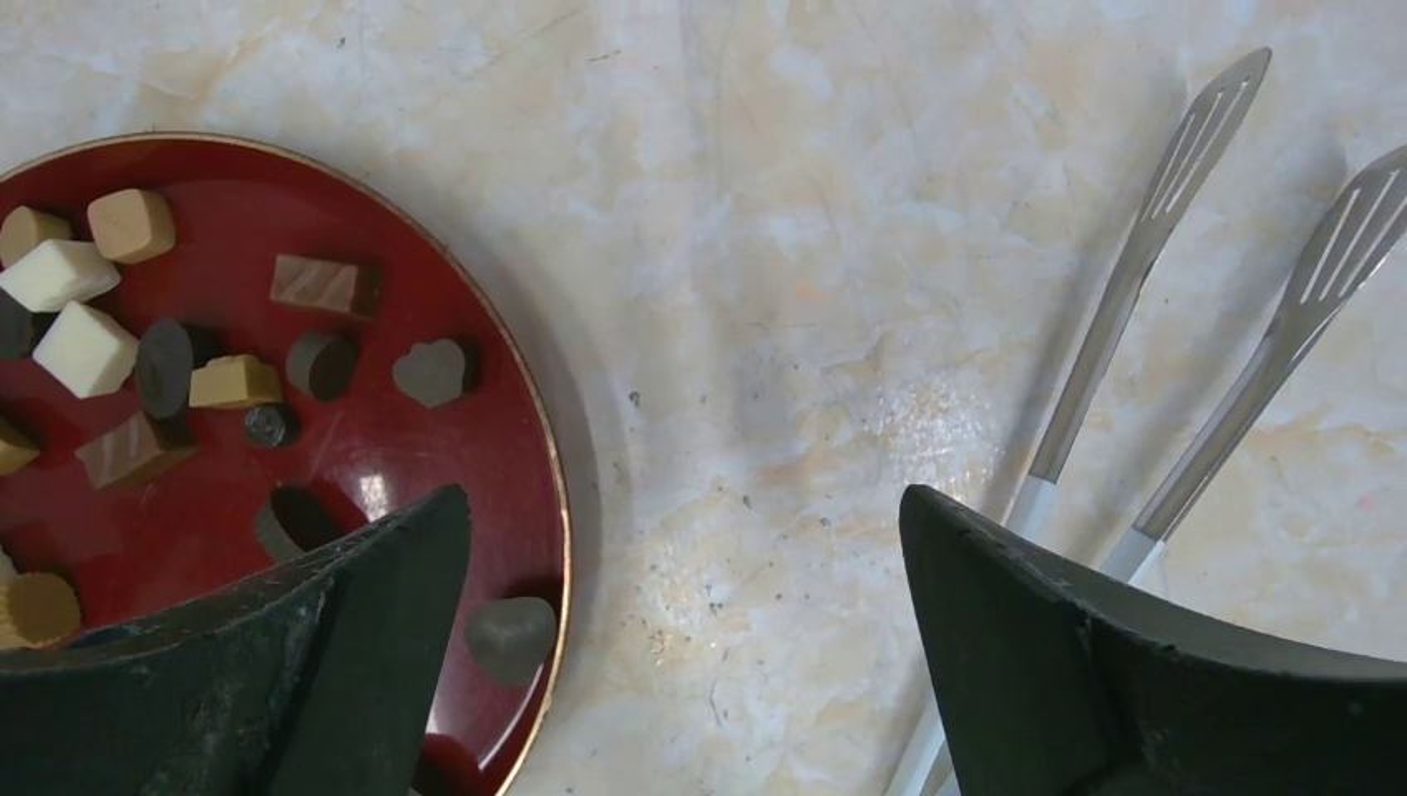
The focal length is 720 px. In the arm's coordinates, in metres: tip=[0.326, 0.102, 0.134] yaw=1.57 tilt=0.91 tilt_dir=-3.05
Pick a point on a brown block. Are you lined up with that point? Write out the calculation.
Brown block: at (236, 382)
Spot straight below the gripper: (728, 469)
Offset right in the picture ≈ -0.178 m
Offset up in the picture ≈ 0.032 m
Picture right, in the arm's axes = (cos(yaw), sin(yaw)) = (cos(1.57), sin(1.57)) = (0.001, 1.000)
Picture up, in the arm's axes = (-sin(yaw), cos(yaw)) = (-1.000, 0.001)
Move = offset right * picture right + offset up * picture up = -0.178 * (0.001, 1.000) + 0.032 * (-1.000, 0.001) = (-0.032, -0.178) m
Goal = tip + move = (0.326, 0.102) + (-0.032, -0.178) = (0.294, -0.076) m
Distance to move = sqrt((-0.032)^2 + (-0.178)^2) = 0.181 m
Lined up (within 0.02 m)? 0.181 >= 0.02, so no
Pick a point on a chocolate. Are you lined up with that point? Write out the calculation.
Chocolate: at (143, 446)
Spot straight below the gripper: (728, 469)
Offset right in the picture ≈ -0.220 m
Offset up in the picture ≈ 0.008 m
Picture right, in the arm's axes = (cos(yaw), sin(yaw)) = (cos(1.57), sin(1.57)) = (0.001, 1.000)
Picture up, in the arm's axes = (-sin(yaw), cos(yaw)) = (-1.000, 0.001)
Move = offset right * picture right + offset up * picture up = -0.220 * (0.001, 1.000) + 0.008 * (-1.000, 0.001) = (-0.008, -0.220) m
Goal = tip + move = (0.326, 0.102) + (-0.008, -0.220) = (0.318, -0.118) m
Distance to move = sqrt((-0.008)^2 + (-0.220)^2) = 0.220 m
Lined up (within 0.02 m)? 0.220 >= 0.02, so no
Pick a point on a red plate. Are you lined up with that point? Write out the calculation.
Red plate: at (148, 546)
Spot straight below the gripper: (728, 469)
Offset right in the picture ≈ -0.234 m
Offset up in the picture ≈ -0.033 m
Picture right, in the arm's axes = (cos(yaw), sin(yaw)) = (cos(1.57), sin(1.57)) = (0.001, 1.000)
Picture up, in the arm's axes = (-sin(yaw), cos(yaw)) = (-1.000, 0.001)
Move = offset right * picture right + offset up * picture up = -0.234 * (0.001, 1.000) + (-0.033) * (-1.000, 0.001) = (0.033, -0.234) m
Goal = tip + move = (0.326, 0.102) + (0.033, -0.234) = (0.359, -0.132) m
Distance to move = sqrt(0.033^2 + (-0.234)^2) = 0.236 m
Lined up (within 0.02 m)? 0.236 >= 0.02, so no
